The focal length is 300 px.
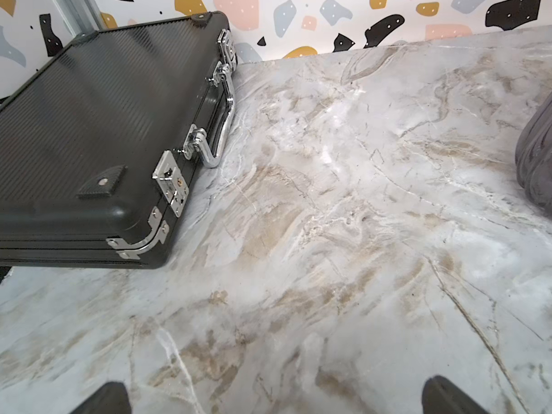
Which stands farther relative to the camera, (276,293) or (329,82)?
(329,82)

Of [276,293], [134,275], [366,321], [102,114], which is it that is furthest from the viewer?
[102,114]

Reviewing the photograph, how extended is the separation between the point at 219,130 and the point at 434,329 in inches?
9.38

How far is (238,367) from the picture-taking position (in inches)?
6.86

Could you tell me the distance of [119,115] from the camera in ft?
0.830

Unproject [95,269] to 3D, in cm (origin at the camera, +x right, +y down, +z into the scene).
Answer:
(-14.1, 4.6, 23.7)

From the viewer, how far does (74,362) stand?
192 millimetres

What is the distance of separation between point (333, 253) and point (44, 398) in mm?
200

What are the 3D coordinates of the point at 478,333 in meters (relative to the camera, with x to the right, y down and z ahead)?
(0.111, 0.065, 0.166)

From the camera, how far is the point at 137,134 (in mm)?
229

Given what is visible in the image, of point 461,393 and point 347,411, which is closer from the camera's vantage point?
point 461,393

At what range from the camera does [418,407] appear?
0.489 feet

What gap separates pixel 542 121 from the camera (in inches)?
7.59

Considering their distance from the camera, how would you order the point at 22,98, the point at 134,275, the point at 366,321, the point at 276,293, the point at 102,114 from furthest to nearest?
the point at 22,98 → the point at 102,114 → the point at 134,275 → the point at 276,293 → the point at 366,321

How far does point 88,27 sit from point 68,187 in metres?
0.315

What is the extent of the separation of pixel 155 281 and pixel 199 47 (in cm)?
22.4

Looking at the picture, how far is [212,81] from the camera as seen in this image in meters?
0.311

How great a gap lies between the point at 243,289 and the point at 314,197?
0.090m

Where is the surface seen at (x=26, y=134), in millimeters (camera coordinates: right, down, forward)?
(-211, -57, 260)

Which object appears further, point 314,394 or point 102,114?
point 102,114

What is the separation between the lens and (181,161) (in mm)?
240

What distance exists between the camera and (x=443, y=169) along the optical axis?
0.245 metres

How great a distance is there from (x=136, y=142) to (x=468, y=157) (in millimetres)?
257
